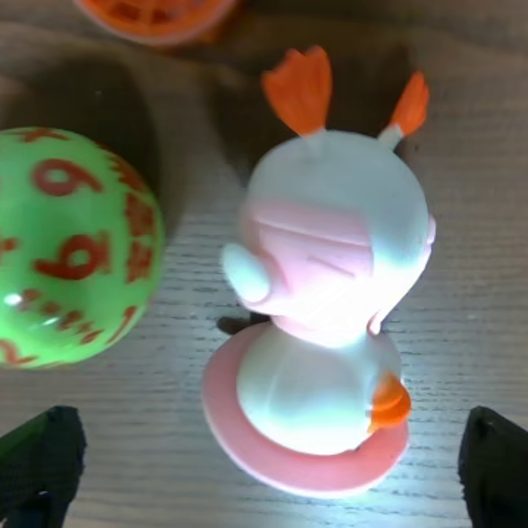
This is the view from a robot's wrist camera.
Input: To touch the green ball-like toy at <30, 247> and then the small orange round toy at <169, 27>, should the gripper travel to the right or left?
a) left
b) right
Output: b)
Input: Which direction, left or right from the camera's perspective, does the green ball-like toy at <30, 247> travel if someone pushes it directly toward the small orange round toy at <169, 27>?
a) right
b) left
Output: a)
